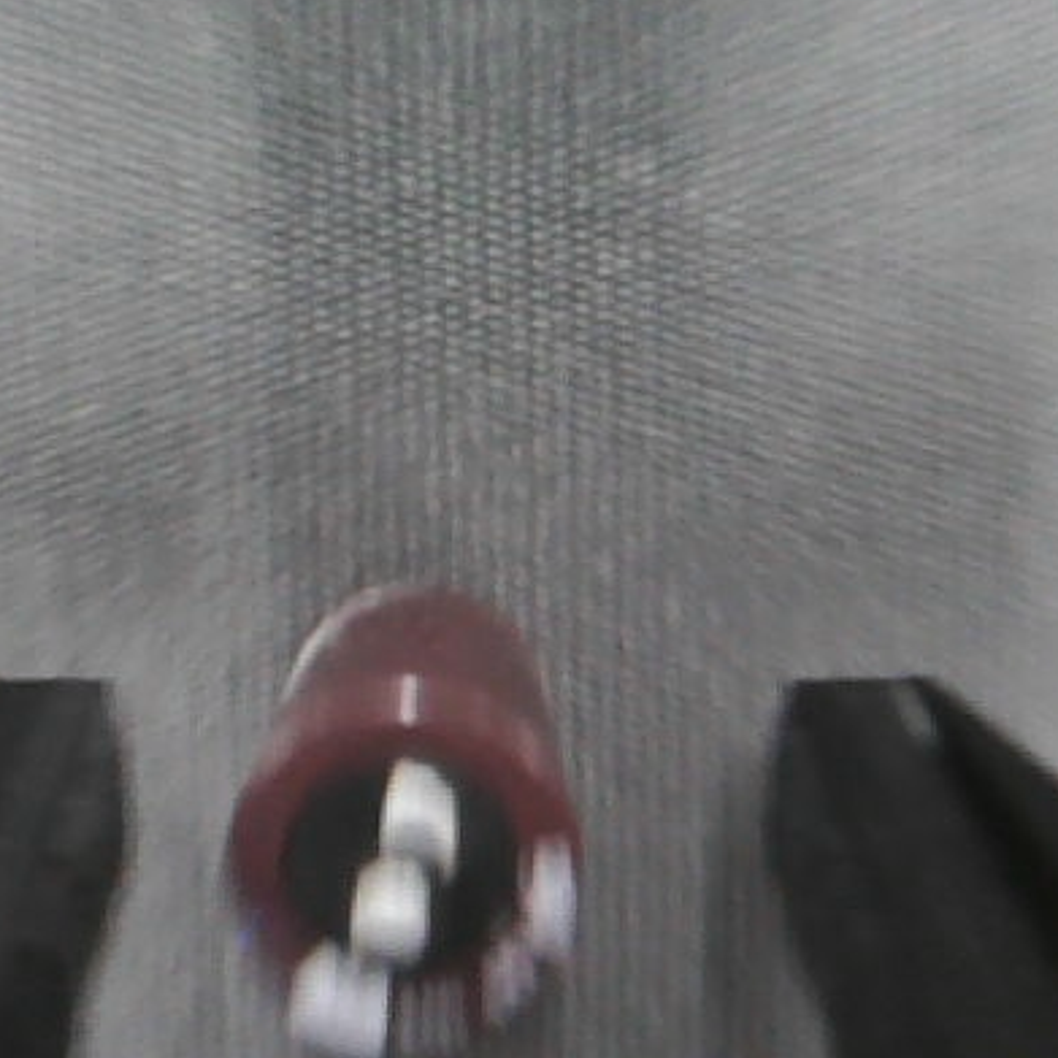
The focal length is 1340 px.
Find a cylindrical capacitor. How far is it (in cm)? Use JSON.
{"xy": [407, 848], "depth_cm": 10.6}
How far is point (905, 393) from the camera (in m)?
0.140
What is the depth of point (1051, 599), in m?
0.138
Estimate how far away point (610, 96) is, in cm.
13.9
